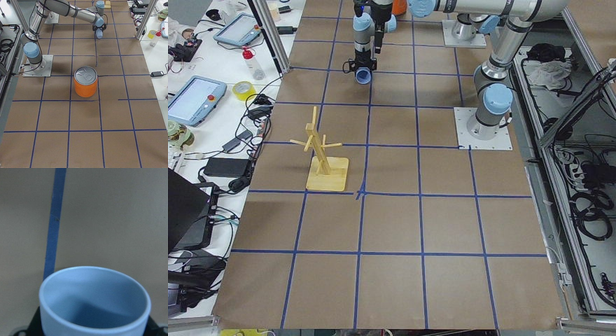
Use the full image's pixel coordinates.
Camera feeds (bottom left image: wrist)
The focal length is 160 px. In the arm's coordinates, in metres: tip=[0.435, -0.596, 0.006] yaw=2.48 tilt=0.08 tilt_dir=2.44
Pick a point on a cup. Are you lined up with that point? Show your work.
Cup: pixel (103, 301)
Going straight down, the gripper lands at: (88, 310)
Error right in the picture ≈ 0.014 m
Error up in the picture ≈ 0.011 m
Picture right, in the arm's axes = (cos(yaw), sin(yaw)) = (cos(2.48), sin(2.48)) = (-0.789, 0.614)
Picture up, in the arm's axes = (-sin(yaw), cos(yaw)) = (-0.614, -0.789)
Move = error right * picture right + error up * picture up = 0.014 * (-0.789, 0.614) + 0.011 * (-0.614, -0.789) = (-0.018, 0.000) m
New position = tip + move = (0.435, -0.596) + (-0.018, 0.000) = (0.417, -0.596) m
Distance to move = sqrt((-0.018)^2 + 0.000^2) = 0.018 m
Lined up (within 0.02 m)? 0.018 < 0.02, so yes
